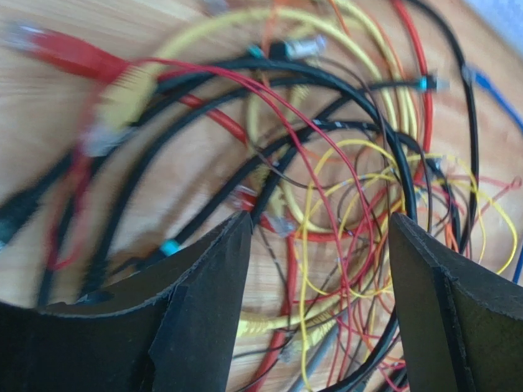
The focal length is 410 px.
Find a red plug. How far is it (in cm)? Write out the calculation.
Location: (79, 58)
Edge pixels: (58, 68), (72, 36)
Size in pixels = sqrt((72 - 58)^2 + (68 - 36)^2) = 35 px
True size: about 1.4 cm
Distance = focal length * true size / size in pixels = 410 * 1.4 / 35 = 16.4 cm
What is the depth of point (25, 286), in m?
0.17
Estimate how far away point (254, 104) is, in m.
0.23
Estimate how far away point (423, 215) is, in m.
0.34
